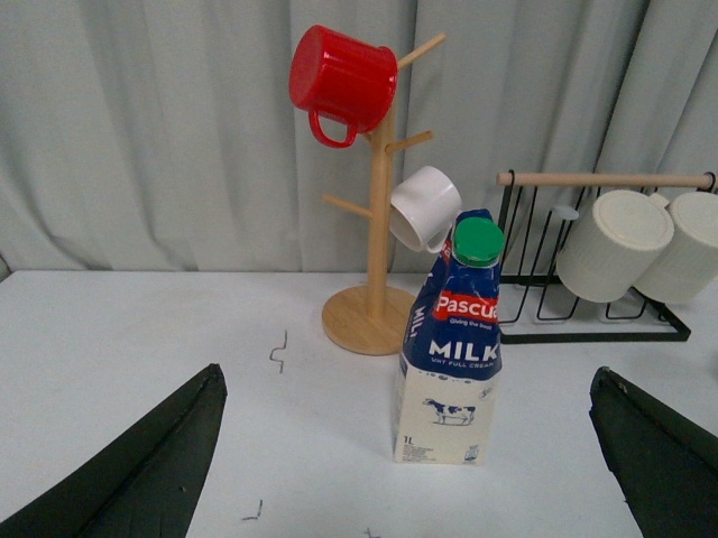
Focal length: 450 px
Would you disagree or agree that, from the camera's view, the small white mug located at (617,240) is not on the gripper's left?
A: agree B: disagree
A
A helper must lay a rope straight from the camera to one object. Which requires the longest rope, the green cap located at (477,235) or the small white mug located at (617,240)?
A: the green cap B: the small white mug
B
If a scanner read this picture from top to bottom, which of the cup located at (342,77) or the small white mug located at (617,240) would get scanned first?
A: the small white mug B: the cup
B
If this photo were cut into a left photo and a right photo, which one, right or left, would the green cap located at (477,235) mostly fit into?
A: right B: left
A
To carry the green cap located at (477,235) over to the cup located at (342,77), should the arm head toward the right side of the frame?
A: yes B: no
B
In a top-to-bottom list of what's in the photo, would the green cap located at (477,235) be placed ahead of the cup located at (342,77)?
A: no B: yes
A
